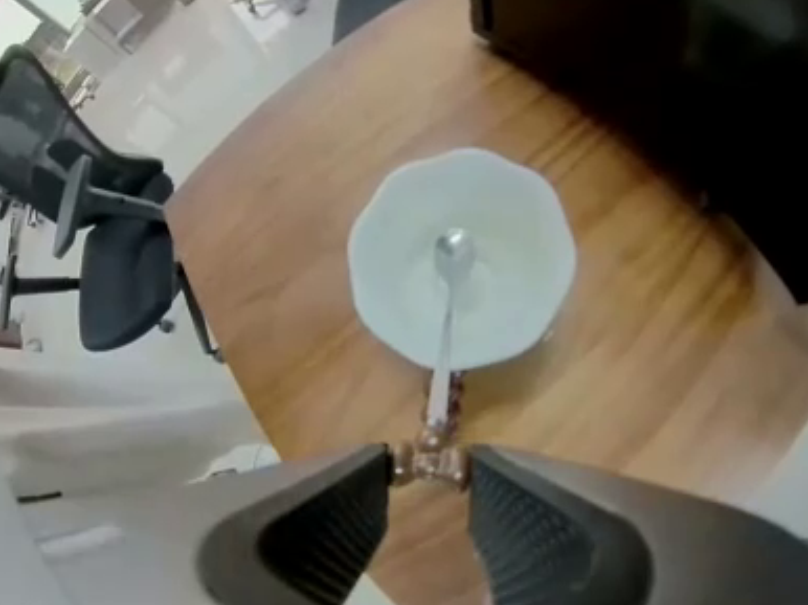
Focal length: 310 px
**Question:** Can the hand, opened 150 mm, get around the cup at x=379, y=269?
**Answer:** yes

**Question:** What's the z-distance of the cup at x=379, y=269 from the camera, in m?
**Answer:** It's roughly 0.150 m from the lens.

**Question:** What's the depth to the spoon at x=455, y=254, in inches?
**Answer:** 5.7 in.

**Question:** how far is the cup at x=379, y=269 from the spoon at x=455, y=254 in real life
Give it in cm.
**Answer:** 3.7 cm

